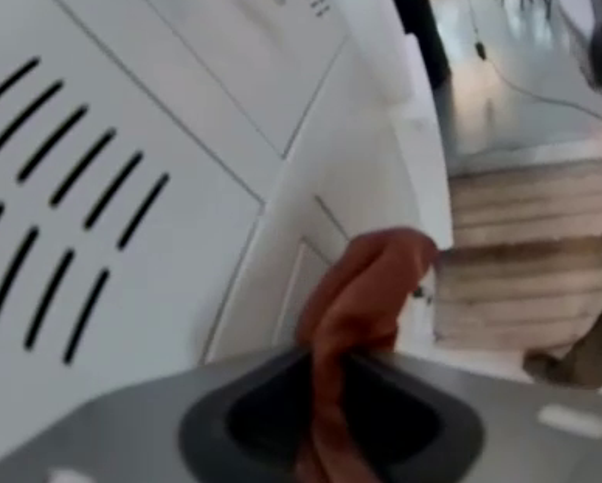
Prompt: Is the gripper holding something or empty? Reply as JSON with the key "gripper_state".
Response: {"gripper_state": "holding something"}

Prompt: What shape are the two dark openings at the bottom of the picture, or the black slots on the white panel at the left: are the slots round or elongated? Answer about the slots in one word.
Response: Elongated

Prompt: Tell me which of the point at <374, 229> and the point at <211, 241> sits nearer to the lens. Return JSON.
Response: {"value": "point at <211, 241>"}

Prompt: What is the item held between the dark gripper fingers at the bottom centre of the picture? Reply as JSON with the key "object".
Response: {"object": "reddish-brown cloth"}

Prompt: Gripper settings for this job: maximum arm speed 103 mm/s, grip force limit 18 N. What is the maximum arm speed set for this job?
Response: The maximum arm speed is 103 mm/s.

